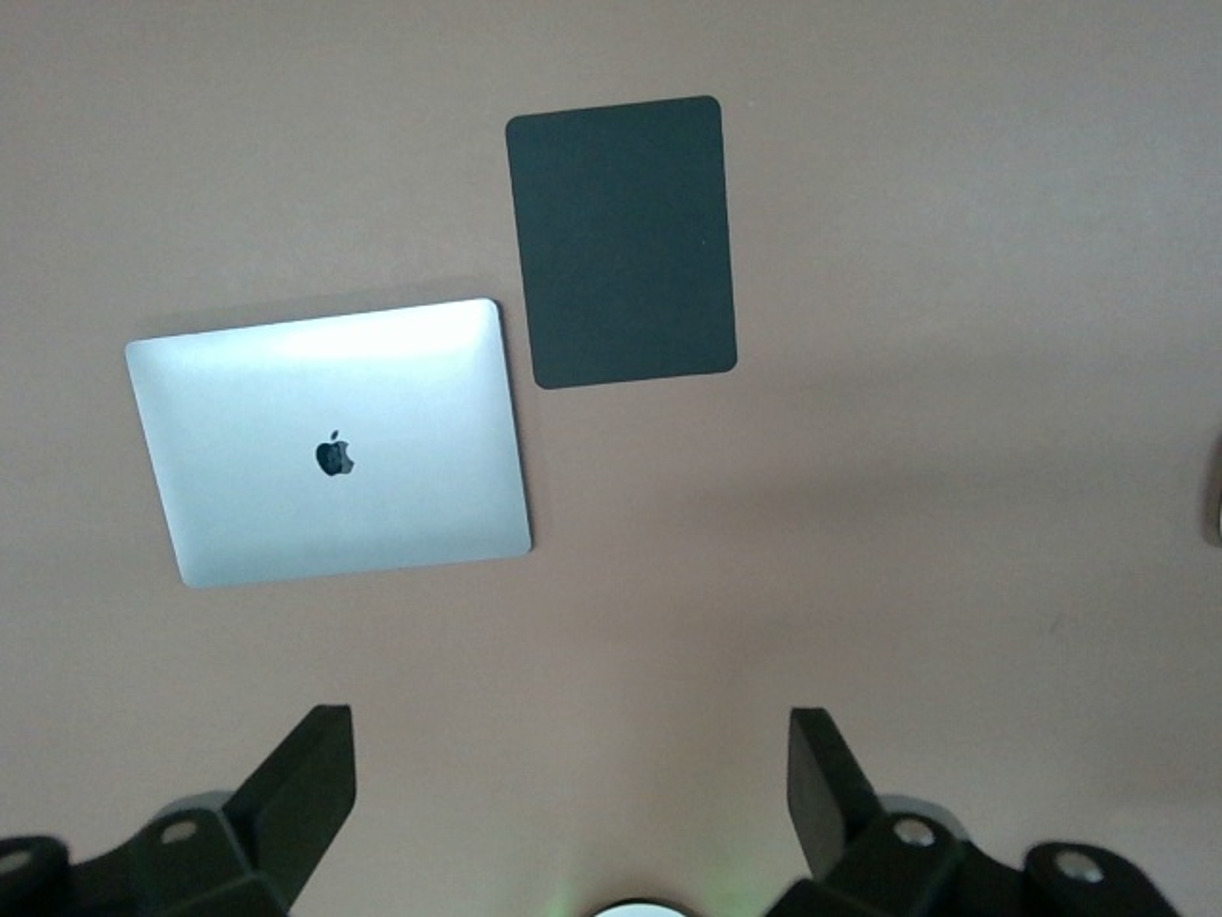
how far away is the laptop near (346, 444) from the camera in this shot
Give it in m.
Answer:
That's 0.602 metres.
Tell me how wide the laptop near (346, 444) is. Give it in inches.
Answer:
Approximately 8.3 inches.
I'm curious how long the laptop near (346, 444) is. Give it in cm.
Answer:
Estimated 30.3 centimetres.
